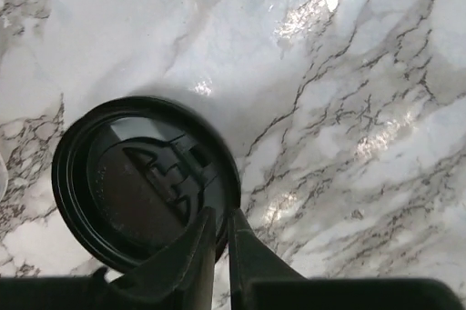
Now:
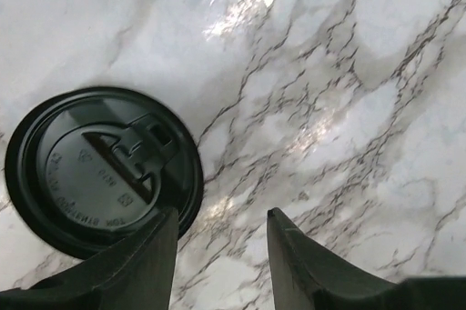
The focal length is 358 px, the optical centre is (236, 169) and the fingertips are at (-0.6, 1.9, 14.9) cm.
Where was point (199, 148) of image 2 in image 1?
[248, 159]
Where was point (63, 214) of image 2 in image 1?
[107, 222]
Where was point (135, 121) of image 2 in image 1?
[174, 140]
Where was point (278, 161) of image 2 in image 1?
[331, 176]
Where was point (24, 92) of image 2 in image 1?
[86, 95]
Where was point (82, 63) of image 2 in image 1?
[139, 68]
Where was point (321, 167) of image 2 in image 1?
[380, 186]
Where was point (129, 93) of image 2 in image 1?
[174, 108]
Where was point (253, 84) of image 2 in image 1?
[310, 93]
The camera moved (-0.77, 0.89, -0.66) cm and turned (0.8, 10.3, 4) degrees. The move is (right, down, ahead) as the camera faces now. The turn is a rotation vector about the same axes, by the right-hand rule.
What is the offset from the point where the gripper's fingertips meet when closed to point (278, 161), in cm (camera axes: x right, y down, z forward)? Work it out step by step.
Match in image 1: (331, 176)
Lens distortion: small
Corrected for the turn = (331, 176) rotated by (-0.8, -10.3, -4) degrees = (265, 176)
Shift in y = 176 - 161 = 15 px
Pixels from centre = 176 - 169 = 7 px
Depth = (focal length * move down - pixels from centre * move ahead) / shift = (358 * 0.89 - 7 * (-0.66)) / 15 = (318.62 - (-4.62)) / 15 = 323.24 / 15 = 21.5 cm
Right of the camera = (x - centre x) * depth / focal length = (278 - 236) * 21.5 / 358 = 2.5 cm
Down from the camera = (y - centre y) * depth / focal length = (161 - 169) * 21.5 / 358 = -0.5 cm
Offset = (right, down, depth) - fingertips = (2.5, -0.5, 21.5) - (-0.6, 1.9, 14.9) = (3.1, -2.4, 6.6) cm
Would closing now pinch that exact spot? no
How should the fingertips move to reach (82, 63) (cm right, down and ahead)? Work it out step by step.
Match in image 1: (139, 68)
Lens distortion: small
Corrected for the turn = (139, 68) rotated by (-0.8, -10.3, -4) degrees = (59, 76)
Shift in x = 59 - 82 = -23 px
Pixels from centre = 59 - 236 = -177 px
Depth = (focal length * move right - pixels from centre * move ahead) / shift = (358 * (-0.77) - (-177) * (-0.66)) / (-23) = (-275.66 - 116.82) / (-23) = -392.48 / (-23) = 17.1 cm
Right of the camera = (x - centre x) * depth / focal length = (82 - 236) * 17.1 / 358 = -7.4 cm
Down from the camera = (y - centre y) * depth / focal length = (63 - 169) * 17.1 / 358 = -5.1 cm
Offset = (right, down, depth) - fingertips = (-7.4, -5.1, 17.1) - (-0.6, 1.9, 14.9) = (-6.8, -7.0, 2.2) cm
Would closing now pinch that exact spot? no
